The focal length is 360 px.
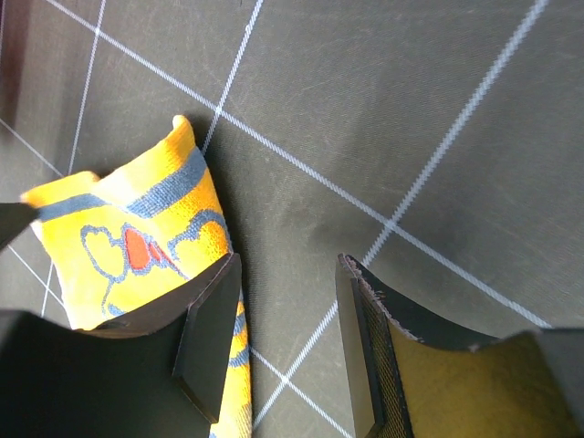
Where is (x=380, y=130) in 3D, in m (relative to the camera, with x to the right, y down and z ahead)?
(0.036, -0.036, 0.147)

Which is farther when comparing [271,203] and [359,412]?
[271,203]

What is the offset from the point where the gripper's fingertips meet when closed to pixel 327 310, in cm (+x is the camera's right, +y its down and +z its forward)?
(1.9, 2.8, 2.8)

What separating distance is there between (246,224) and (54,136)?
0.576 feet

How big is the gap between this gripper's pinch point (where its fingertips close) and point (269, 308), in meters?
0.055

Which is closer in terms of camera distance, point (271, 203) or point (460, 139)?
point (460, 139)

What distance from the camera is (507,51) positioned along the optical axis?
12.1cm

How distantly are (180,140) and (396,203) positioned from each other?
4.19 inches

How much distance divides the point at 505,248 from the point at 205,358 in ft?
0.373

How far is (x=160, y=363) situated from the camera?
2.45 inches

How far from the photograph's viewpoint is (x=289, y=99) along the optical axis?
164mm

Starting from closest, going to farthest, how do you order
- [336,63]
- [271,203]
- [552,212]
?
[552,212], [336,63], [271,203]

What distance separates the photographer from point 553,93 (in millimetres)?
118

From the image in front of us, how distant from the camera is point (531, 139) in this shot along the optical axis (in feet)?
0.404

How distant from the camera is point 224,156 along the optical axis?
0.188 meters

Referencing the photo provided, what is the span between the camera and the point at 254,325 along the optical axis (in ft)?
0.662

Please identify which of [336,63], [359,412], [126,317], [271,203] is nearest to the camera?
[126,317]

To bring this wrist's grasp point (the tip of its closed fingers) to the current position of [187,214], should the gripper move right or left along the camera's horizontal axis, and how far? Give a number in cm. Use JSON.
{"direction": "left", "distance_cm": 5.0}

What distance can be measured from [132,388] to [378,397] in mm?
53

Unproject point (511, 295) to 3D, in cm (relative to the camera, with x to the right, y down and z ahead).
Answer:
(8.4, 2.9, 13.6)

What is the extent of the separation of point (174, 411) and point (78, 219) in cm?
22.3

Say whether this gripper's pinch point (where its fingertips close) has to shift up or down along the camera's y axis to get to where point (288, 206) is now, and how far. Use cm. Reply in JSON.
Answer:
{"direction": "up", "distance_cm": 2.4}

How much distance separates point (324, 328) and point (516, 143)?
11.7cm

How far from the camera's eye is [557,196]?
0.404 feet

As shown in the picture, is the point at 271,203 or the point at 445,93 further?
the point at 271,203

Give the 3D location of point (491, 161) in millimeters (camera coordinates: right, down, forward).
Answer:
(73, -21, 130)

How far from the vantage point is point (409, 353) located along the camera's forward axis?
0.060 m
